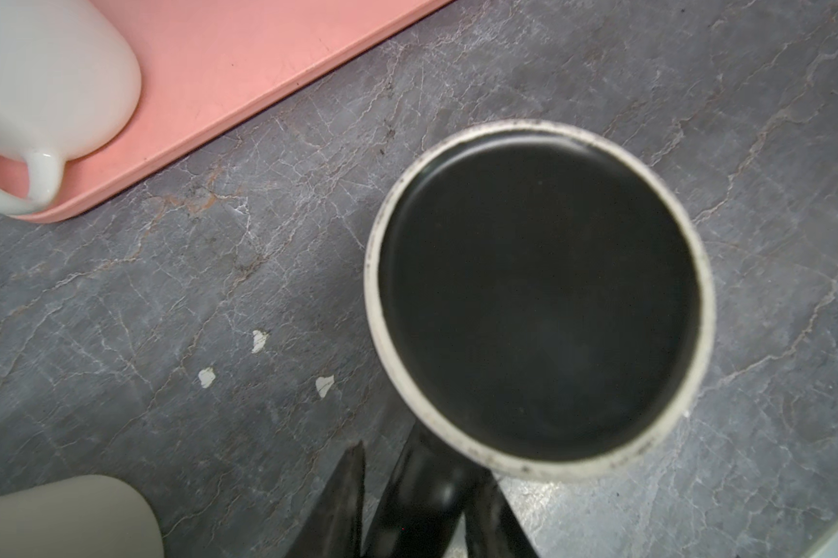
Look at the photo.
Q1. Suppose the robot wants the pink tray at (227, 50) to leave its view as fast as possible. Should it rotate the camera right or left?
A1. Right.

Q2. As a diptych made by cutting this image in two, which panel shows the handle at (47, 165), left or right?
A2. Left.

Q3. To push the handle at (47, 165) aside, should the gripper travel along the left or right part of the frame?
A3. Left.

